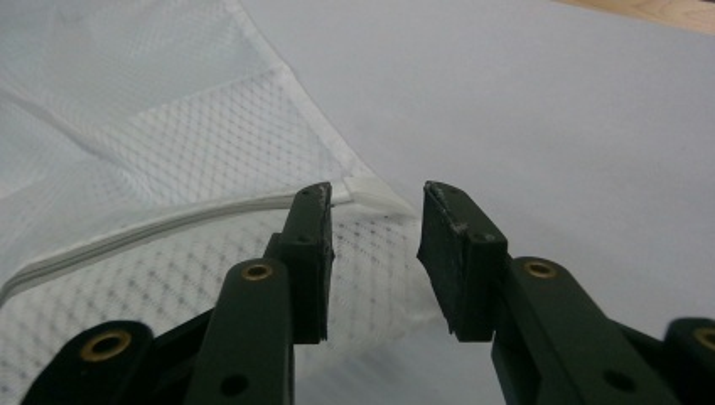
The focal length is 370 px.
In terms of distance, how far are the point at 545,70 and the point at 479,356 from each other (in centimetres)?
17.1

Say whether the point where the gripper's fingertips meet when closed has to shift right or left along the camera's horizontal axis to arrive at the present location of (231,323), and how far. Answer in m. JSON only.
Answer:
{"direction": "left", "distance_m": 0.029}

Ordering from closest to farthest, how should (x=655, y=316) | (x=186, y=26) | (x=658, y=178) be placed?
(x=655, y=316)
(x=658, y=178)
(x=186, y=26)

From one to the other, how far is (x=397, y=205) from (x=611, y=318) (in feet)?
0.323

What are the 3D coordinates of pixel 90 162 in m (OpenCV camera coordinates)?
(-0.173, -0.026, 0.236)

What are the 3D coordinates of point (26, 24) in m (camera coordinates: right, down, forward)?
(-0.327, -0.177, 0.362)

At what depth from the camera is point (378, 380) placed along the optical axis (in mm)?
143

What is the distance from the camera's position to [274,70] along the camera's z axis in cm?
25.8

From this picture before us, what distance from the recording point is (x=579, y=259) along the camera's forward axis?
0.512ft

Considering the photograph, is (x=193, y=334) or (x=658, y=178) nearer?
(x=193, y=334)

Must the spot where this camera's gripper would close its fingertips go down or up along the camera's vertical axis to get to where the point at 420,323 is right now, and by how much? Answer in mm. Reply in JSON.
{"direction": "down", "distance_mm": 42}

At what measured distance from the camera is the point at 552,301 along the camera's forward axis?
0.205 ft

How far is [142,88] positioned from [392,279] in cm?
23.9

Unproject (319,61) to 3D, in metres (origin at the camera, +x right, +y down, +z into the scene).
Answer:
(-0.025, -0.099, 0.255)

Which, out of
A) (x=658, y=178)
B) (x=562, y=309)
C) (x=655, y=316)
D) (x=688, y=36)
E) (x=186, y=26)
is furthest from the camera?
(x=186, y=26)

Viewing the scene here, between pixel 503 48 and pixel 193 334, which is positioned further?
pixel 503 48

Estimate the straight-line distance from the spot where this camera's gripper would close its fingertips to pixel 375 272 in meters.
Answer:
0.055

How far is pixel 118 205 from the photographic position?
0.210 m

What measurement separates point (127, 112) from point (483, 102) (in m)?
0.242

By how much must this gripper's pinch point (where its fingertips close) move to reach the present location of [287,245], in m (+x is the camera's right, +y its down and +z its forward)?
(-0.023, 0.001, -0.036)

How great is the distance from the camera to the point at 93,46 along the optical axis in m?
0.318

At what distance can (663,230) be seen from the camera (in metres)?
0.156

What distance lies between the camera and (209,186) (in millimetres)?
210

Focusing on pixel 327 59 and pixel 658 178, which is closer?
pixel 658 178

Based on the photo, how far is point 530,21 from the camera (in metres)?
0.242

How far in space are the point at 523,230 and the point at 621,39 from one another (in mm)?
149

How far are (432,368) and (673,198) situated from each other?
133 millimetres
